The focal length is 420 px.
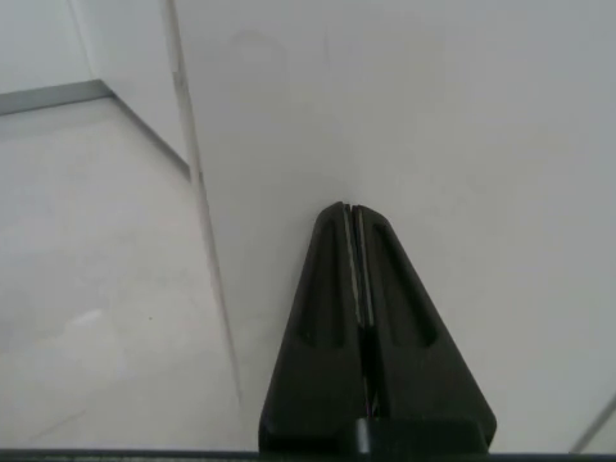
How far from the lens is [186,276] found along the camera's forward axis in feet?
3.675

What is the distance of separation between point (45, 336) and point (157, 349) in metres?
0.268

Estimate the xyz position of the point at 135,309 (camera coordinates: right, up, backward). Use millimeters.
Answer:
(-419, -191, -1029)

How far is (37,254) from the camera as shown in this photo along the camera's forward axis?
3.910 ft

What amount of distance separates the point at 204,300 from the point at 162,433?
337 millimetres

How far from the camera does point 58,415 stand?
81.7cm

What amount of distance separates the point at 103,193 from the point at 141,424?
90.0 cm

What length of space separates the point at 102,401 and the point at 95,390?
0.103ft

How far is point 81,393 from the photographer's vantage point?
2.796 feet

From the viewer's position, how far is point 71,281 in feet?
3.625

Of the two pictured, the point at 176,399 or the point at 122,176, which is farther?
the point at 122,176

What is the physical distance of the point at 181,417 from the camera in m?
0.808

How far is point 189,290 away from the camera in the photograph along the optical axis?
108.2cm

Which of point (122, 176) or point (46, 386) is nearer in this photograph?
point (46, 386)

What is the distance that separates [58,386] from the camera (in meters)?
0.863

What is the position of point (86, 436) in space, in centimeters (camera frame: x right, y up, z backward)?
(-40.8, -38.1, -78.1)

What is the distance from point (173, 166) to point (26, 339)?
800mm

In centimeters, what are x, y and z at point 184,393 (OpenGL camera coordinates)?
(-24.8, -32.6, -84.8)

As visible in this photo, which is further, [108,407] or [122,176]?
[122,176]

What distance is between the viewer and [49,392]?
857 millimetres

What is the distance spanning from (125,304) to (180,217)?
14.54 inches
